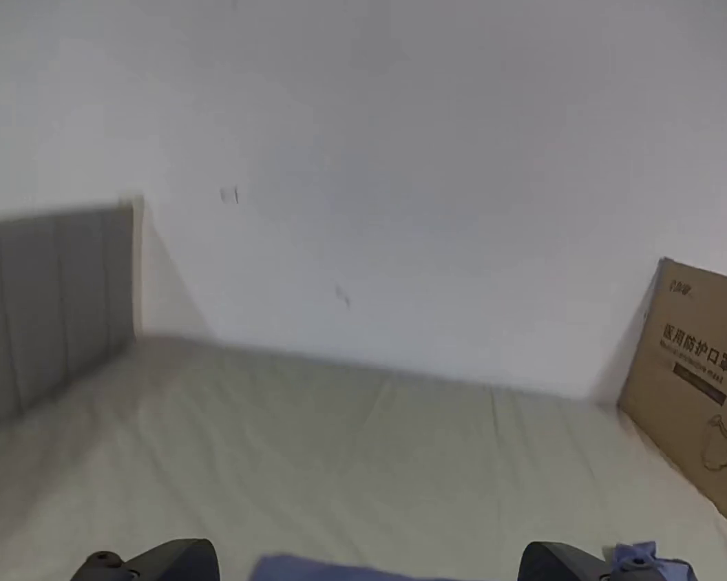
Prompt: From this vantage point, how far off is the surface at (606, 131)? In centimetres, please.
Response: Approximately 92.7 centimetres.

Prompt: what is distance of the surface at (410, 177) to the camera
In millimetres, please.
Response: Looks like 983 millimetres.

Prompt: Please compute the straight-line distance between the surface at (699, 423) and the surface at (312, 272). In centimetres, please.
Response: They're about 108.6 centimetres apart.

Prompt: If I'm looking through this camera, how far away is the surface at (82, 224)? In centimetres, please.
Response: Its depth is about 71.8 centimetres.

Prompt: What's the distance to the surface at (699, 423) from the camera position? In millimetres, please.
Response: The surface at (699, 423) sits about 699 millimetres away.

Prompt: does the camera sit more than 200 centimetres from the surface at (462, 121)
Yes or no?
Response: no

